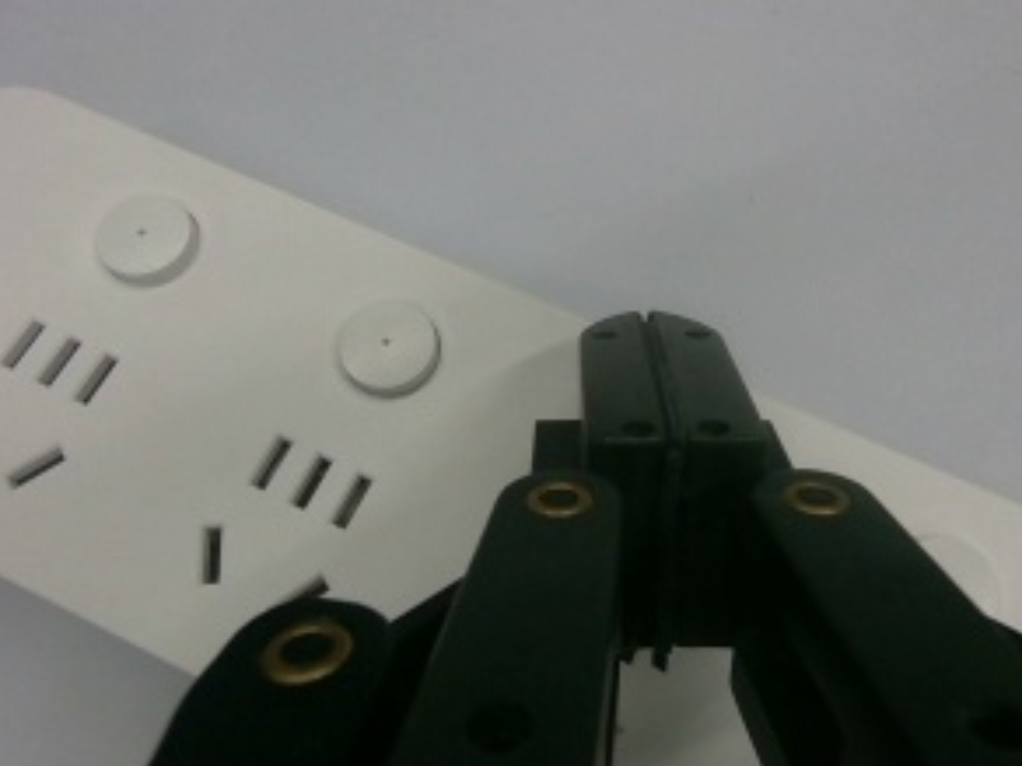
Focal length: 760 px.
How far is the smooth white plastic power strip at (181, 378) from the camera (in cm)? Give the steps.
True size: about 6.9 cm
Opposite edges: (83, 612), (263, 187)
Size in the image = sqrt((263 - 83)^2 + (612 - 187)^2) = 462 px
Depth = focal length * true size / size in the image = 760 * 6.9 / 462 = 11.4 cm
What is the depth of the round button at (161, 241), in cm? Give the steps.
True size: about 1.5 cm
Opposite edges: (99, 241), (197, 241)
Size in the image = 197 - 99 = 98 px
Depth = focal length * true size / size in the image = 760 * 1.5 / 98 = 11.6 cm
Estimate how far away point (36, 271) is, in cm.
11.6
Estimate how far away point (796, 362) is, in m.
0.150
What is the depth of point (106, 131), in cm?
12.6
